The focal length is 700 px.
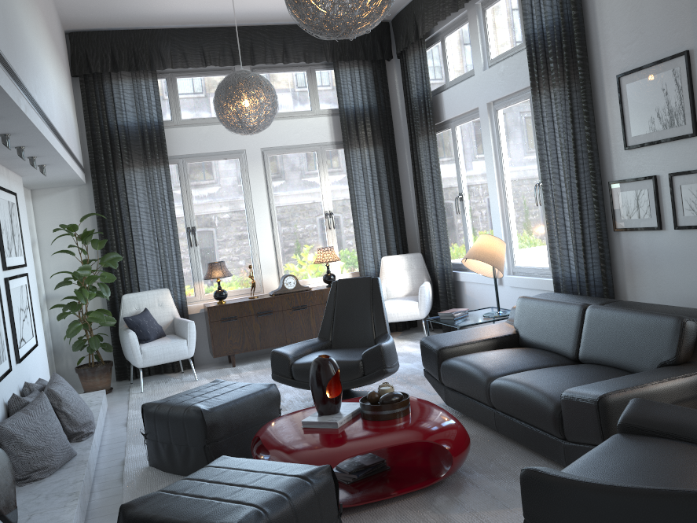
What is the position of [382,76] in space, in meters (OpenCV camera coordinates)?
(0.36, -1.97, 7.37)

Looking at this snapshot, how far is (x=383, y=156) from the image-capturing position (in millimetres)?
7383

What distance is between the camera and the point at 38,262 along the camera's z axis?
6445 millimetres

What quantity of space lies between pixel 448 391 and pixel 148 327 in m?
3.13

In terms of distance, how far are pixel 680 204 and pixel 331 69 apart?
435cm

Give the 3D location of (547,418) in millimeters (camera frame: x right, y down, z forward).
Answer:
(890, 702, 3109)

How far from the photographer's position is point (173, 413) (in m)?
3.77

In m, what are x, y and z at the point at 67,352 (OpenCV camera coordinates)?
(-2.63, 0.85, 6.65)

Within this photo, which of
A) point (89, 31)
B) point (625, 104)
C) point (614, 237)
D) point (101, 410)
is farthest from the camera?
point (89, 31)

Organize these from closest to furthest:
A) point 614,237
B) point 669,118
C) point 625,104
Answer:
1. point 669,118
2. point 625,104
3. point 614,237

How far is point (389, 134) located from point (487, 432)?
431cm

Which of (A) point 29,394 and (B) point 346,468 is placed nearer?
(B) point 346,468

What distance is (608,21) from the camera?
4.26 metres

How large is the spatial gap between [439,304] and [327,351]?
2565 mm

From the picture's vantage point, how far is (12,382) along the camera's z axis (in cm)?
407

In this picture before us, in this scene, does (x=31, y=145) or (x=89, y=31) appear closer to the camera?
(x=31, y=145)

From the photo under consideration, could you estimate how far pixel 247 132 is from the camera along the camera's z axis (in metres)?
5.56

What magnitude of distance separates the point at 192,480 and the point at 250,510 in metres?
0.42

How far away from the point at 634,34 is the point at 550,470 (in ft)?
9.87

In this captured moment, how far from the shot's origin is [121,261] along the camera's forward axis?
6659mm

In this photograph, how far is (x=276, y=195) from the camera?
7.20 metres

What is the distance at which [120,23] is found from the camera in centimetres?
643

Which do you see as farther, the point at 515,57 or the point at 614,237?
the point at 515,57
